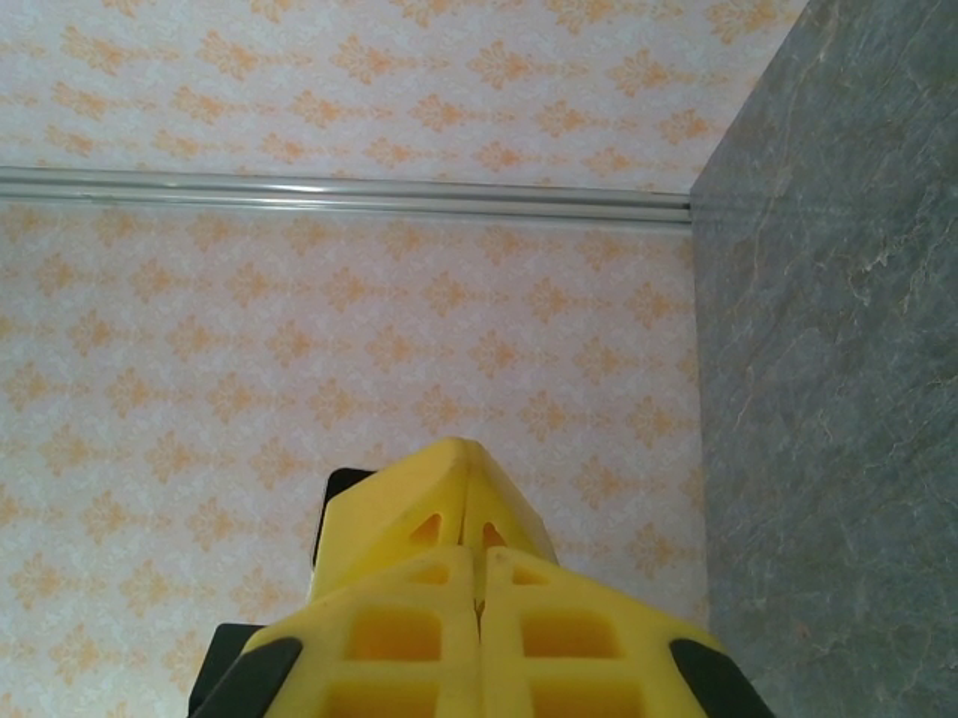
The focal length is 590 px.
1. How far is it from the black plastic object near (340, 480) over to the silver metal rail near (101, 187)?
Estimated: 727 mm.
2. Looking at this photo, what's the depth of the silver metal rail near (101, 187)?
Roughly 729 mm from the viewpoint.
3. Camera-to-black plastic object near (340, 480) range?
I'd say 203 mm.
